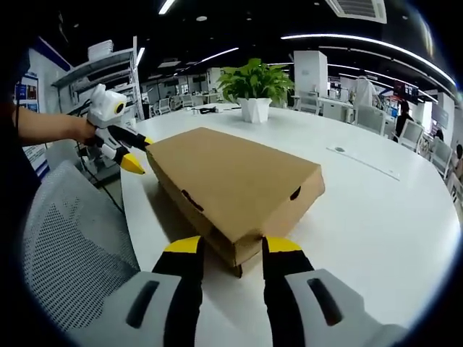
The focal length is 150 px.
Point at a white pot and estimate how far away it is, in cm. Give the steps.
Position in the image: (255, 108)
Opposite edges: (240, 110), (268, 111)
Apparent size = √((268 − 240)² + (111 − 110)²) = 28 px
Physical size ≈ 14.2 cm
Distance from the camera = focal length × physical size ÷ apparent size = 150 × 14.2 ÷ 28 = 76.1 cm
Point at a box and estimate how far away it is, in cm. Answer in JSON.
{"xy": [231, 173], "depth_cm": 17.0}
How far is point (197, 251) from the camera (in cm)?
8.7
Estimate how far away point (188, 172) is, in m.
0.180
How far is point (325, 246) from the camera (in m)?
0.167
